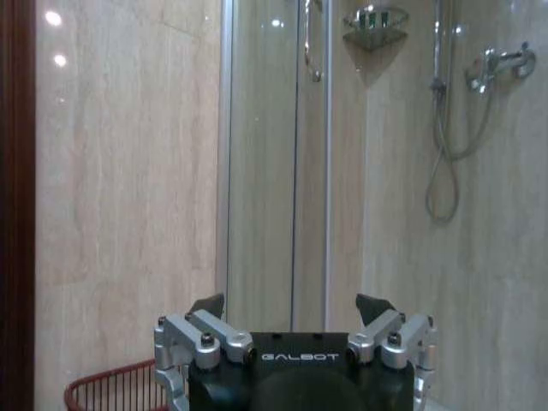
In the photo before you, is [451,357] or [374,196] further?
[374,196]

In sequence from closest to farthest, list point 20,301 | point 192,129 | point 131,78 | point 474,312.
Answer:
point 20,301, point 131,78, point 192,129, point 474,312

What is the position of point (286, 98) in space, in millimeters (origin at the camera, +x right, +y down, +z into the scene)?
(28, -235, 797)

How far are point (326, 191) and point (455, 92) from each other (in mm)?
869

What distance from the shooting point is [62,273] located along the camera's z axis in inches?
29.06

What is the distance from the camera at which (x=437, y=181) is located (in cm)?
119.7

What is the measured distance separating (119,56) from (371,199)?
1.173 metres

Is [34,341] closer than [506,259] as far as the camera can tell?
Yes

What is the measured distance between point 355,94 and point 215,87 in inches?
30.81

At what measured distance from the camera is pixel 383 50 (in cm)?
142.0

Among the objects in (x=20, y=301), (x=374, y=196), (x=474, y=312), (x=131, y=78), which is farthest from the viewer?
(x=374, y=196)

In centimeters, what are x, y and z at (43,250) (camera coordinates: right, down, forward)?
(-60.1, 8.2, 71.3)

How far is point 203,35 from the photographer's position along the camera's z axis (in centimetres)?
95.1

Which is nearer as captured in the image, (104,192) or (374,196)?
(104,192)

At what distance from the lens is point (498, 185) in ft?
3.393

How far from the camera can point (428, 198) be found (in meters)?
1.218

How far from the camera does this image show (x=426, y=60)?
1.243 metres

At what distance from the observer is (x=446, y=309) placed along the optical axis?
1156mm

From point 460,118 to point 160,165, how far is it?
1.161 meters

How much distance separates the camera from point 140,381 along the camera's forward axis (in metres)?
0.845

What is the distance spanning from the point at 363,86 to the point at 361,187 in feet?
1.313

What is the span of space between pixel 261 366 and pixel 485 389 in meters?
1.307

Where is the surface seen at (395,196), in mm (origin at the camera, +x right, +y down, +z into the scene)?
(571, -43, 1336)
